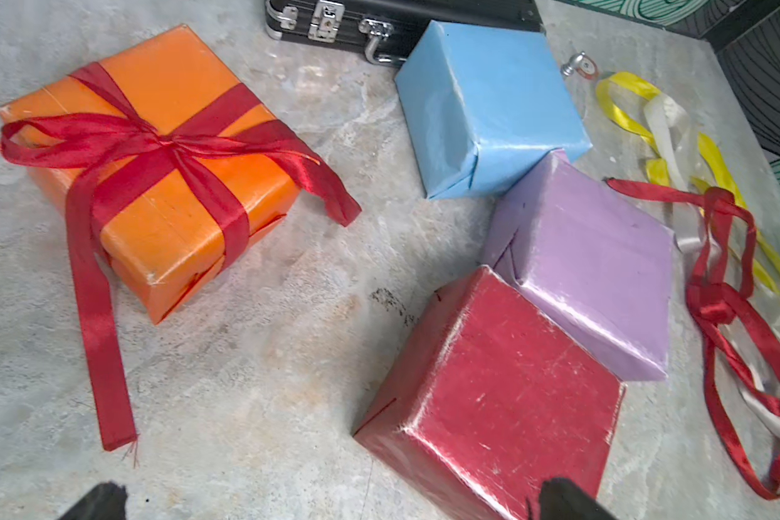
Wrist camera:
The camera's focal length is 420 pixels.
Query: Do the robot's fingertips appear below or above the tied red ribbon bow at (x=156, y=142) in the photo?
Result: Below.
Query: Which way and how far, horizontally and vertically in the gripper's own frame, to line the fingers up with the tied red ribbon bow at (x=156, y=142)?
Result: 103 mm to the left, 31 mm up.
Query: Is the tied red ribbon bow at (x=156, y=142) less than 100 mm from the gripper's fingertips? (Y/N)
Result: N.
